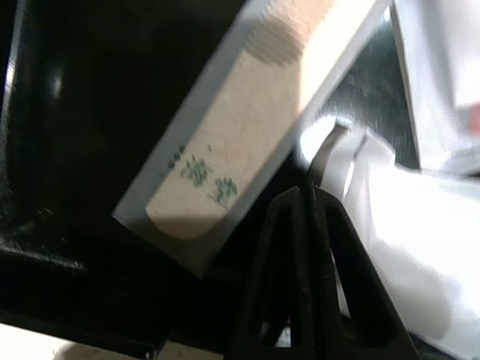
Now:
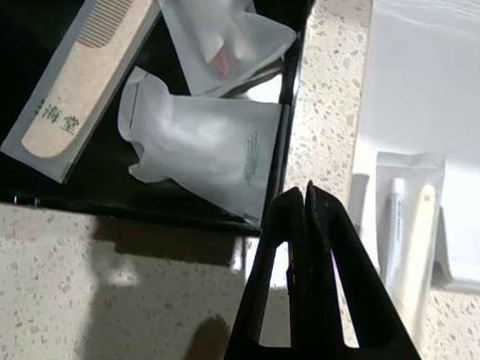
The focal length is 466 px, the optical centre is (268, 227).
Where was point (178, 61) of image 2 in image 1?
[406, 97]
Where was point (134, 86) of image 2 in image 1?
[344, 154]
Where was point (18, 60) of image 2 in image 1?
[146, 68]
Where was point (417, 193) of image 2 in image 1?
out of view
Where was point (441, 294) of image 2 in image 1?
out of view
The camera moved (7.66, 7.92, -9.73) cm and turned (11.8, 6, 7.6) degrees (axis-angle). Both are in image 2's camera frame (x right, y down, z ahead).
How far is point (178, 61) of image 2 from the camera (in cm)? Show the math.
In image 1: (406, 97)
Lens distortion: small
Without the rotation = (406, 97) rotated by (-11.8, -6, -7.6) degrees = (339, 185)
Shift in x = 339 − 178 = 161 px
Pixels from centre = 339 − 268 = 71 px
Depth = (focal length × move right − pixels from centre × move ahead) / shift = (466 × 7.66 − 71 × (-9.73)) / 161 = (3569.56 − (-690.83)) / 161 = 4260.39 / 161 = 26.5 cm
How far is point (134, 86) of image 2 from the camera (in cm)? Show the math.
In image 1: (344, 154)
Lens distortion: small
Without the rotation = (344, 154) rotated by (-11.8, -6, -7.6) degrees = (290, 245)
Shift in y = 245 − 86 = 159 px
Pixels from centre = 245 − 227 = 18 px
Depth = (focal length × move down − pixels from centre × move ahead) / shift = (466 × 7.92 − 18 × (-9.73)) / 159 = (3690.72 − (-175.14)) / 159 = 3865.86 / 159 = 24.3 cm
